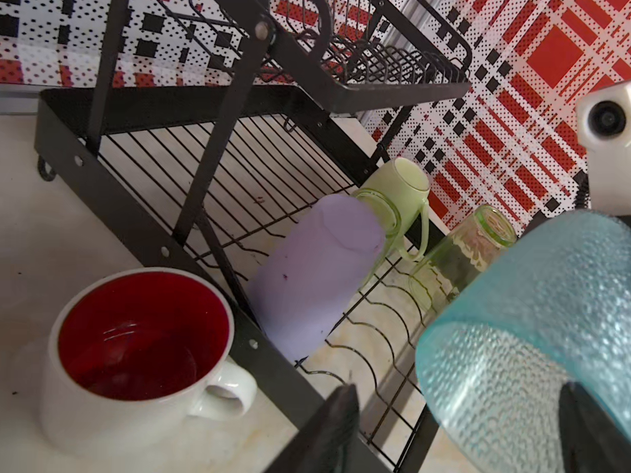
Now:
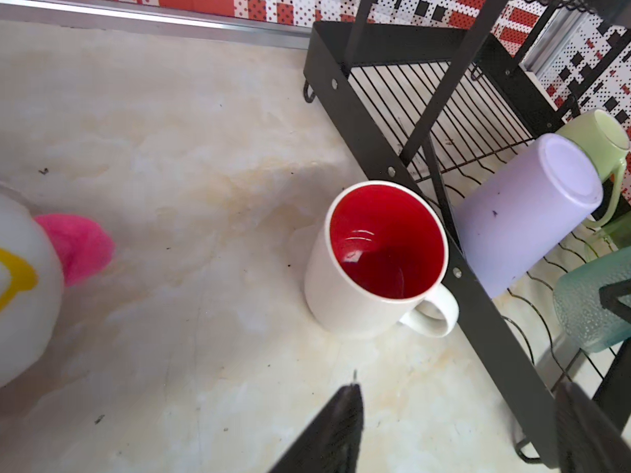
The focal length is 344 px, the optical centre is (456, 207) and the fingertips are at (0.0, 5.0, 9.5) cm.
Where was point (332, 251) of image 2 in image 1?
[60, 368]
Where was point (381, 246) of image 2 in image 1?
[158, 335]
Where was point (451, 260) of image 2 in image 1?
[239, 335]
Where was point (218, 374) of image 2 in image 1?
out of view
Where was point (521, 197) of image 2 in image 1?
[308, 259]
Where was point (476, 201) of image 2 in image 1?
[268, 267]
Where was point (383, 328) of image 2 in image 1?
[166, 429]
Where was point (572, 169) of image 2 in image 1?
[351, 227]
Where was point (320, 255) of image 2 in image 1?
[50, 375]
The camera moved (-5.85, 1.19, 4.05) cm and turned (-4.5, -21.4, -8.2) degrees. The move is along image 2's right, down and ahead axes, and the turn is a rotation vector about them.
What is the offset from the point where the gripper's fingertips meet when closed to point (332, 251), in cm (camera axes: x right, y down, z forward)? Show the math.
Match in image 1: (60, 368)
Lens distortion: small
Corrected for the turn = (60, 368) rotated by (4.5, 21.4, 8.2) degrees = (270, 265)
Disparity in x = 270 - 332 = -62 px
Pixels from centre = 270 - 456 = -186 px
Depth = (focal length * move right - pixels from centre * move ahead) / disparity = (344 * (-5.85) - (-186) * 4.05) / (-62) = (-2012.4 - (-753.3)) / (-62) = -1259.1 / (-62) = 20.3 cm
Right of the camera = (x - centre x) * depth / focal length = (332 - 456) * 20.3 / 344 = -7.3 cm
Down from the camera = (y - centre y) * depth / focal length = (251 - 207) * 20.3 / 344 = 2.6 cm
Offset = (right, down, depth) - fingertips = (-7.3, 2.6, 20.3) - (0.0, 5.0, 9.5) = (-7.3, -2.4, 10.8) cm
If I closed now, would that point be between the fingertips? no
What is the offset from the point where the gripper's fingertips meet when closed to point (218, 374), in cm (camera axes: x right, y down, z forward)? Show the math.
Match in image 1: out of view, so can't triangulate
Estimated depth ~ 21.1 cm
Right of the camera ~ -14.7 cm
Down from the camera ~ 9.6 cm
Offset = (right, down, depth) - fingertips = (-14.7, 9.6, 21.1) - (0.0, 5.0, 9.5) = (-14.7, 4.6, 11.6) cm
If I closed now, would that point be between the fingertips? no
